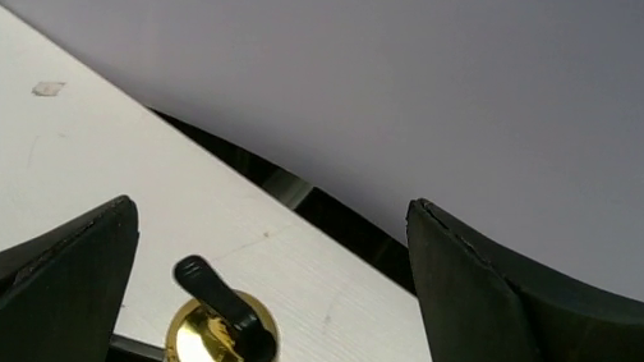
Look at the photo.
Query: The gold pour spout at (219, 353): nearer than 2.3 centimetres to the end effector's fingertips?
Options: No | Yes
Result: No
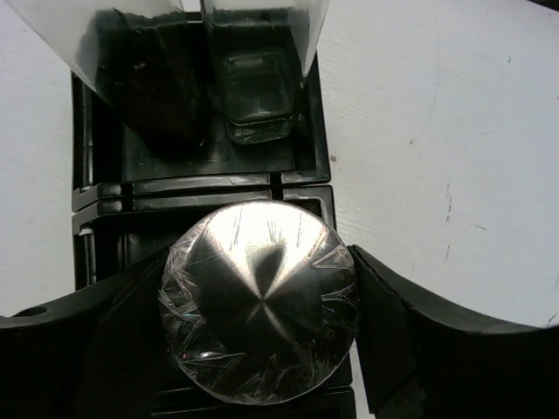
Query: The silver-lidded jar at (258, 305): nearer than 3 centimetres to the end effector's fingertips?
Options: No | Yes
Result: No
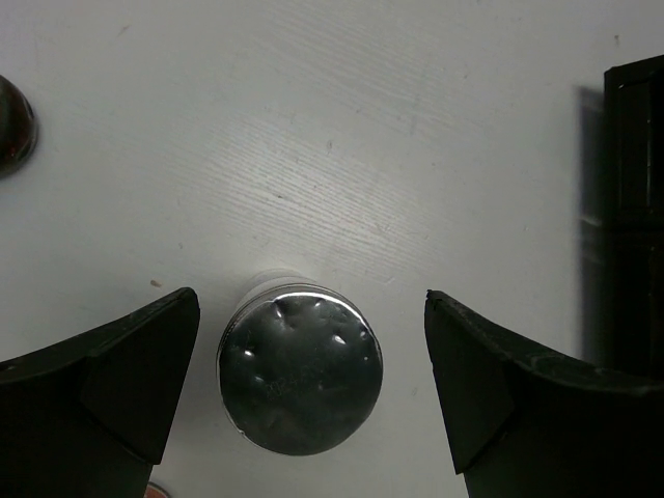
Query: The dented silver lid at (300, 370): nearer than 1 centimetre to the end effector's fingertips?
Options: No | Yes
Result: No
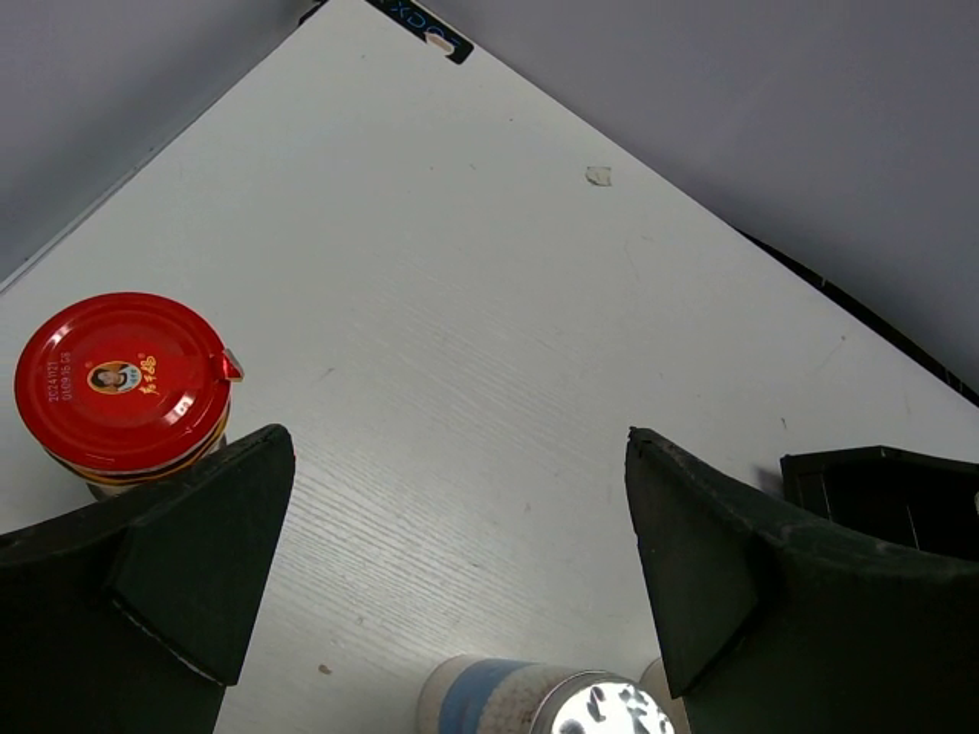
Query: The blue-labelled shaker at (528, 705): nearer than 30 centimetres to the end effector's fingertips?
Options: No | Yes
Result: Yes
